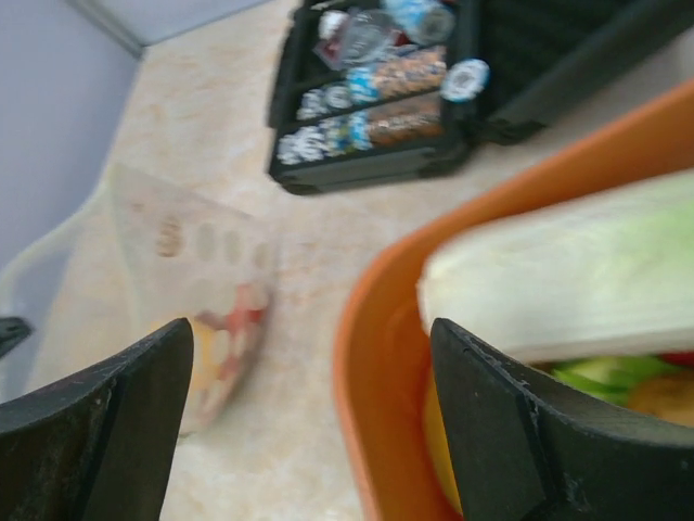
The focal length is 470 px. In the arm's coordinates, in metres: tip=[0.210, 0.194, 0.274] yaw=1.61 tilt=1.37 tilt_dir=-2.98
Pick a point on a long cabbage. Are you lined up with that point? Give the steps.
Long cabbage: at (635, 270)
Spot straight below the gripper: (499, 427)
Offset right in the image ≈ 0.098 m
Offset up in the image ≈ 0.033 m
Image right, in the arm's axes = (cos(yaw), sin(yaw)) = (cos(1.61), sin(1.61)) = (-0.039, 0.999)
Image up, in the arm's axes = (-sin(yaw), cos(yaw)) = (-0.999, -0.039)
Move = offset right * image right + offset up * image up = 0.098 * (-0.039, 0.999) + 0.033 * (-0.999, -0.039) = (-0.037, 0.097) m
New position = tip + move = (0.210, 0.194) + (-0.037, 0.097) = (0.173, 0.291) m
Length of the move = sqrt((-0.037)^2 + 0.097^2) = 0.104 m
Lined up (within 0.02 m)? 0.104 >= 0.02, so no
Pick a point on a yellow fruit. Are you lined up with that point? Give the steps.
Yellow fruit: at (431, 426)
Spot straight below the gripper: (499, 427)
Offset right in the image ≈ -0.021 m
Offset up in the image ≈ -0.007 m
Image right, in the arm's axes = (cos(yaw), sin(yaw)) = (cos(1.61), sin(1.61)) = (-0.039, 0.999)
Image up, in the arm's axes = (-sin(yaw), cos(yaw)) = (-0.999, -0.039)
Move = offset right * image right + offset up * image up = -0.021 * (-0.039, 0.999) + (-0.007) * (-0.999, -0.039) = (0.008, -0.021) m
New position = tip + move = (0.210, 0.194) + (0.008, -0.021) = (0.218, 0.173) m
Length of the move = sqrt(0.008^2 + (-0.021)^2) = 0.022 m
Lined up (within 0.02 m)? 0.022 >= 0.02, so no
